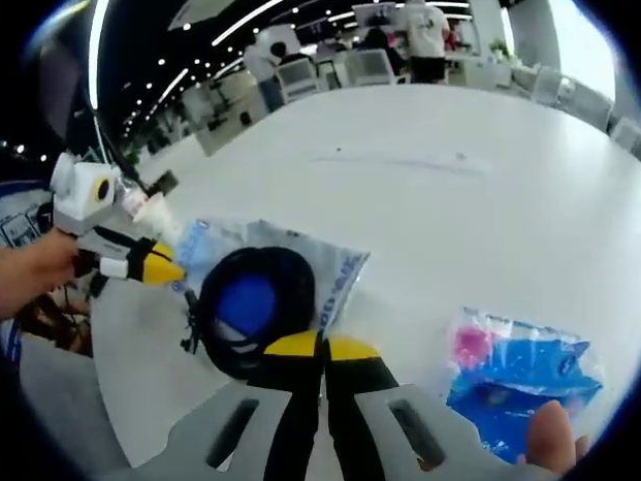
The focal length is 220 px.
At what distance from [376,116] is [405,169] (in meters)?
0.252

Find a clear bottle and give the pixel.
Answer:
(134,197)

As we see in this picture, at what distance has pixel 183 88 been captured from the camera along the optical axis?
330.9cm

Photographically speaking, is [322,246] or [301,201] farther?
[301,201]

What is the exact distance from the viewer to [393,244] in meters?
0.191

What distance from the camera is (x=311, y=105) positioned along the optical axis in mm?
681

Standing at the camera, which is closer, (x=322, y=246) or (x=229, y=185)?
(x=322, y=246)

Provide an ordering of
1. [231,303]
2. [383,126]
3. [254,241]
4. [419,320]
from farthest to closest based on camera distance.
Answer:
[383,126] → [254,241] → [231,303] → [419,320]

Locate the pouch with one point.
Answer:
(340, 271)

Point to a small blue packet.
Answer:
(523, 378)

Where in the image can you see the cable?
(251, 310)

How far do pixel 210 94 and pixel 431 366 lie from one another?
18.526 feet

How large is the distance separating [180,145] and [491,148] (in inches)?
83.79

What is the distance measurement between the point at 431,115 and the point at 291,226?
387 millimetres

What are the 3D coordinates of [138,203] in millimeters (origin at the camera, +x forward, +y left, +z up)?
(293, 330, 65)

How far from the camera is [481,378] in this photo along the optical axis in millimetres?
87

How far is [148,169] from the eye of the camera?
58.25 inches

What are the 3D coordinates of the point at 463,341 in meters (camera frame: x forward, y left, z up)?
(0.114, -0.097, -0.069)

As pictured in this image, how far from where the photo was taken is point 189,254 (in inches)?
8.06

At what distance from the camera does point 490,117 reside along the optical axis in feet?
1.022

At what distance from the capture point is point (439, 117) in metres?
0.353
